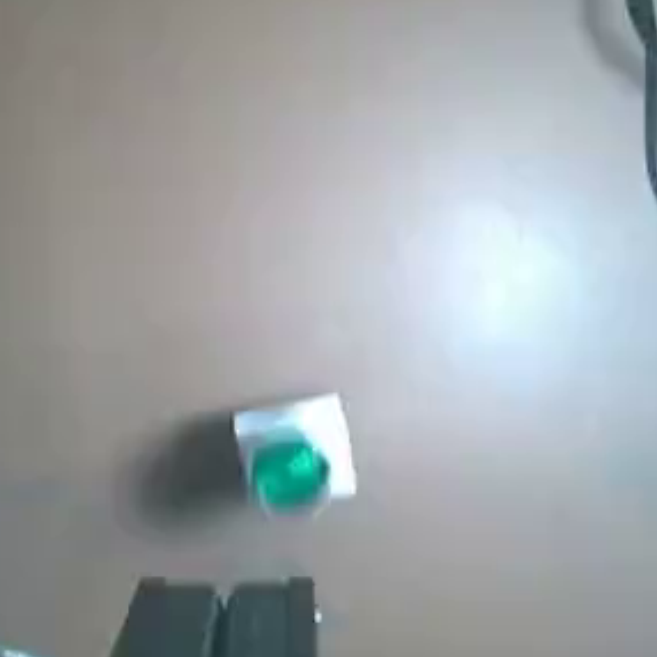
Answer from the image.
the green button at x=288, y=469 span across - 2.3 cm
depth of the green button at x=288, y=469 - 26.5 cm
